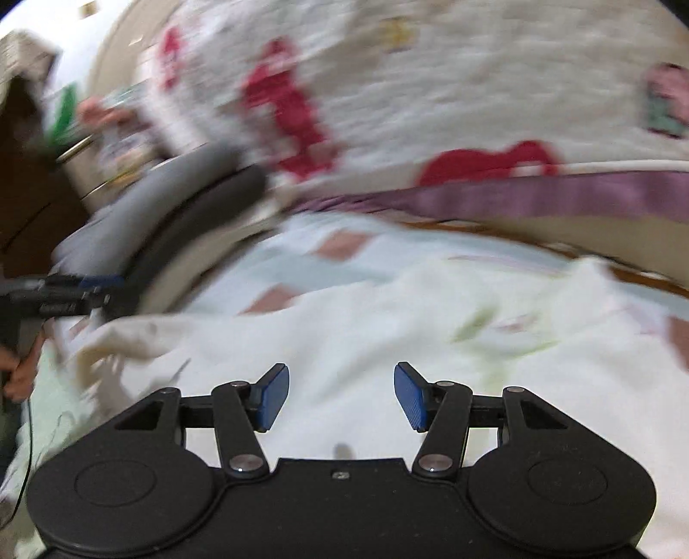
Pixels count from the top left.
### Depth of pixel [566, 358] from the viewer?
approximately 19.3 cm

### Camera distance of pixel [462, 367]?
approximately 22.8 cm

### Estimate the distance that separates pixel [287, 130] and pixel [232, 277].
approximately 26.7 cm

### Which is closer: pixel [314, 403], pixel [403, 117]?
pixel [314, 403]

